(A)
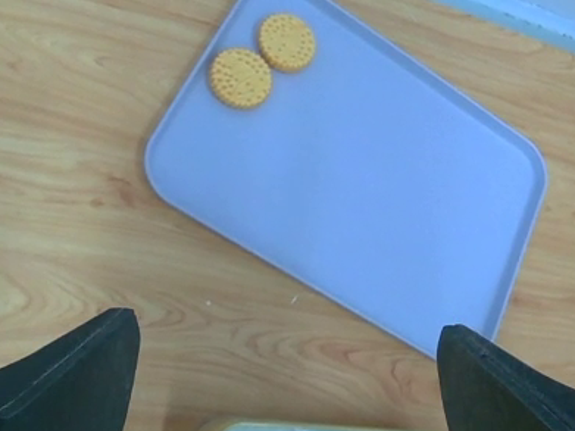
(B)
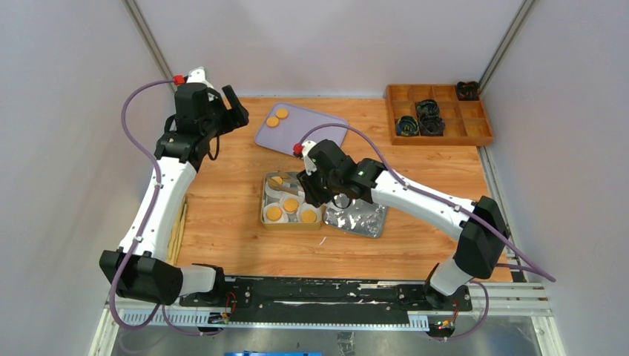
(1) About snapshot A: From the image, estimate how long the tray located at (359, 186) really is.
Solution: It measures roughly 31 cm.
